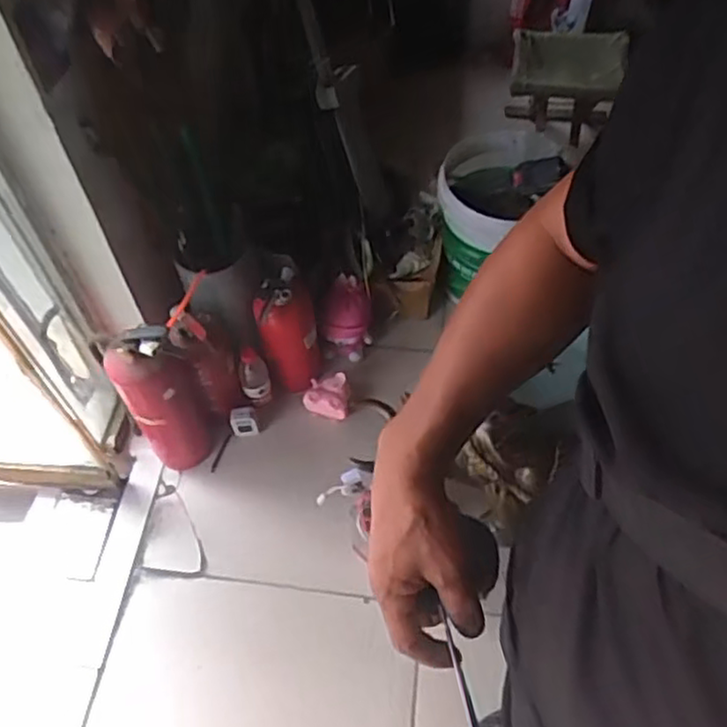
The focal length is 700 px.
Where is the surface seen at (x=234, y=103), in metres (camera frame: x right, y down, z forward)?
(-0.251, -0.507, 1.316)

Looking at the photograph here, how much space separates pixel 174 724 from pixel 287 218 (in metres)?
0.970

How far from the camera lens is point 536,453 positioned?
4.287 feet

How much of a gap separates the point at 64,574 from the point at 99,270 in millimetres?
634

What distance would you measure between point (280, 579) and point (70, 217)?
0.802 meters

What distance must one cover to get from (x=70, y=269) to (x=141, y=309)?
0.165 metres

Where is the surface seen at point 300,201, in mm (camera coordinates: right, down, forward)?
(-130, -336, 1413)

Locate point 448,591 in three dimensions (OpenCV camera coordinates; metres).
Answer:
(0.062, 0.167, 0.527)

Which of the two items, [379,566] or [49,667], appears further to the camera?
[49,667]

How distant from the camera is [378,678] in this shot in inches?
53.05

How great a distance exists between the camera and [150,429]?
4.455 ft

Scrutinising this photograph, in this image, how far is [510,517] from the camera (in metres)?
1.324

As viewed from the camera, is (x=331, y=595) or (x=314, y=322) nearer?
(x=331, y=595)

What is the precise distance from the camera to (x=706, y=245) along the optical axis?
0.255 meters

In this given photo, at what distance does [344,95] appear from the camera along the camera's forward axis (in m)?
1.516

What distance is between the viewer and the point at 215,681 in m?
1.327

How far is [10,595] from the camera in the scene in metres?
1.403

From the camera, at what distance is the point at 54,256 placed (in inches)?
46.04

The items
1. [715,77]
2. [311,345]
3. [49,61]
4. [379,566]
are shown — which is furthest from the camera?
[311,345]

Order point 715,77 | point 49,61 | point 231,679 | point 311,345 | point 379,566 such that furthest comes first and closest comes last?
point 311,345
point 231,679
point 49,61
point 379,566
point 715,77

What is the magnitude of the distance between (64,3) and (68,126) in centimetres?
20.1

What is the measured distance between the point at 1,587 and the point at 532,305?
1344 mm
